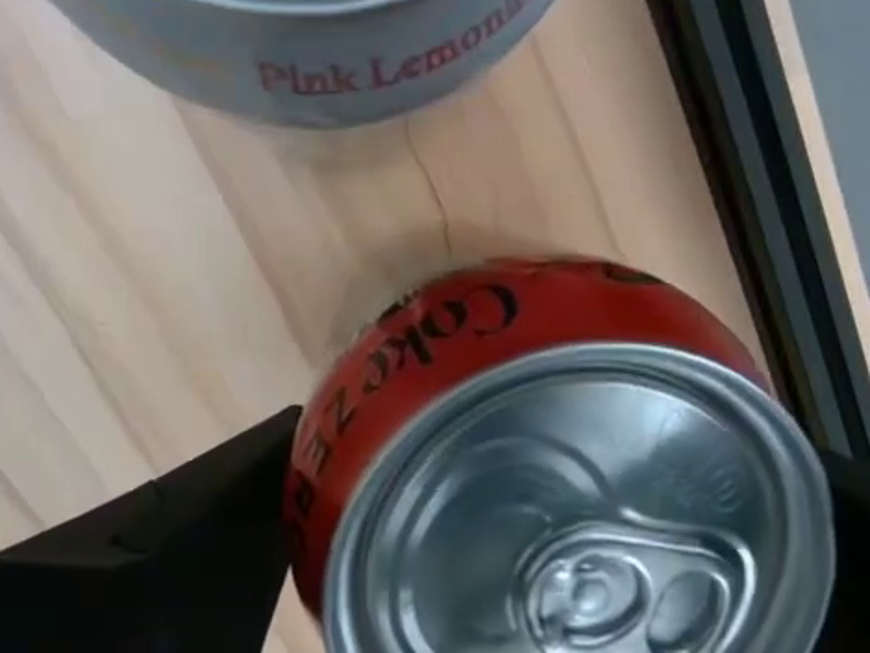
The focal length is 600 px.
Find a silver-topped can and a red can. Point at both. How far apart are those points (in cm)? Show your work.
Silver-topped can: pixel (559, 494), depth: about 6.3 cm
Red can: pixel (509, 309), depth: about 6.5 cm
Difference in the image plane: about 2.0 cm
Depth difference = 6.5 - 6.3 = 0.2 cm
Total distance = sqrt(difference in the image plane^2 + depth difference^2) = sqrt(2.0^2 + 0.2^2) = 2.0 cm
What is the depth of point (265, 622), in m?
0.087
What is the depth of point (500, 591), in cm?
6.4
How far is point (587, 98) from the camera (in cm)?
17.4
